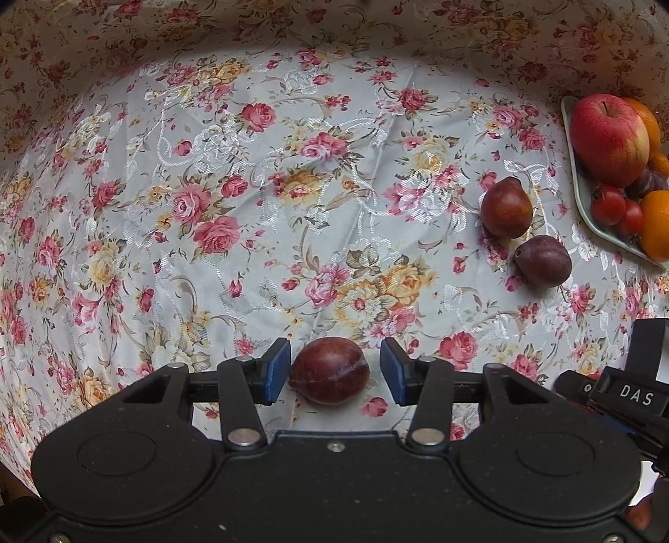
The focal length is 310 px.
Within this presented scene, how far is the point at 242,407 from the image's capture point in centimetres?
7.2

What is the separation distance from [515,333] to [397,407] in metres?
0.091

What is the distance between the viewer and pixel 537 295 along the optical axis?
0.598ft

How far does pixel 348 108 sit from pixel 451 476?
0.700ft

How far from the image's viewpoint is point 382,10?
0.593ft

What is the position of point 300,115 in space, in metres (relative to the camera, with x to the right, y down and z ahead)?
(-0.026, -0.108, 0.194)

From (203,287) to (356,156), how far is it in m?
0.125

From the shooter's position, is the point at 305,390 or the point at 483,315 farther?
the point at 483,315

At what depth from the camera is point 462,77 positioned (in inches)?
8.20

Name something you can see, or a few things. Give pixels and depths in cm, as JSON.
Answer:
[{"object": "reddish plum", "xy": [329, 371], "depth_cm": 14.6}, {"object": "floral tabletop", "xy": [251, 209], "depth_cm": 18.2}]

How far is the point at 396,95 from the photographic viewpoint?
198 millimetres

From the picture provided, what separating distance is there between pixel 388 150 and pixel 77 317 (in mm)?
246

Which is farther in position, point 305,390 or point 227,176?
point 227,176

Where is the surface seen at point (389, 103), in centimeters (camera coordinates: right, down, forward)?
(3.7, -11.9, 19.6)

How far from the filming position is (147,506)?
35 mm

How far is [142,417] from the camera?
5.8 centimetres

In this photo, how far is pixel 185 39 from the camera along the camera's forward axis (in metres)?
0.201

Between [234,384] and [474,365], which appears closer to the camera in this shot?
[234,384]
